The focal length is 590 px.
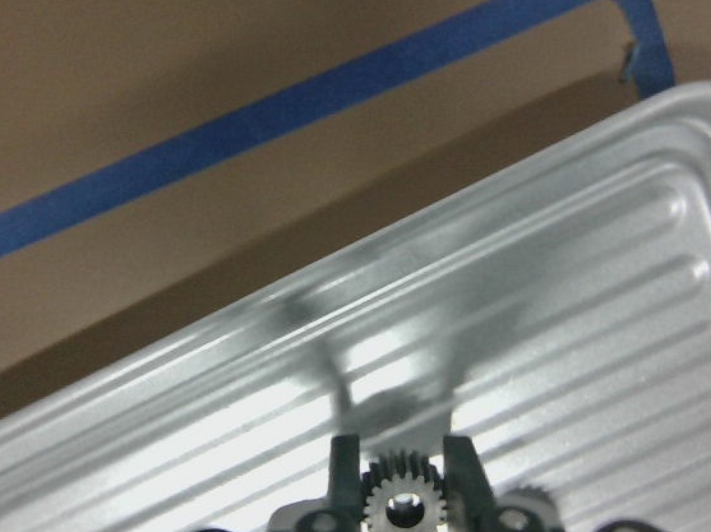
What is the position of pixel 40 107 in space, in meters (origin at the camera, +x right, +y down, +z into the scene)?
(-0.076, -0.038, 0.142)

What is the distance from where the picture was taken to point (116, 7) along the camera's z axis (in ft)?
0.45

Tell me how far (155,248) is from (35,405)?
0.165 feet

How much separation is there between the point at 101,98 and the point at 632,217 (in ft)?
0.45

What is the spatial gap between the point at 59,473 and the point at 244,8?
13.2 centimetres

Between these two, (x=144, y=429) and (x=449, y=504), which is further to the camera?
(x=144, y=429)

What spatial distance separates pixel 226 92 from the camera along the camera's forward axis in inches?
5.65

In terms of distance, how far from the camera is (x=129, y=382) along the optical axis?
6.16 inches

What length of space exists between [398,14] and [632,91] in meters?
0.06

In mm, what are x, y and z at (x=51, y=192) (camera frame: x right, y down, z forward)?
(-75, -18, 147)

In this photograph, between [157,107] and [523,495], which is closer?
[157,107]

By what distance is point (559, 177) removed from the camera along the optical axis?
0.490 ft

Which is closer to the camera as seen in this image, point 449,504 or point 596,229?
point 449,504

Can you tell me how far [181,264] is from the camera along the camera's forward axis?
153 mm

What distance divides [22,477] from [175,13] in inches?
5.08

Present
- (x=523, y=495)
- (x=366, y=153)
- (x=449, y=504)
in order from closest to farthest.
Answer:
(x=449, y=504) < (x=366, y=153) < (x=523, y=495)

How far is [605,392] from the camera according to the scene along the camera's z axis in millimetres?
165

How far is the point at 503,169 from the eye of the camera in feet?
0.46

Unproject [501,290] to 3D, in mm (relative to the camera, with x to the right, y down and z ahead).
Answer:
(38, 6, 156)

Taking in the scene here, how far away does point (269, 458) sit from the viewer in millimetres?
165

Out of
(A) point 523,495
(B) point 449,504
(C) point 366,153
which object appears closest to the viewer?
(B) point 449,504

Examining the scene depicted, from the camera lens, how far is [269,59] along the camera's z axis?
5.60 inches

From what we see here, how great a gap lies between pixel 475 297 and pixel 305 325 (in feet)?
0.15
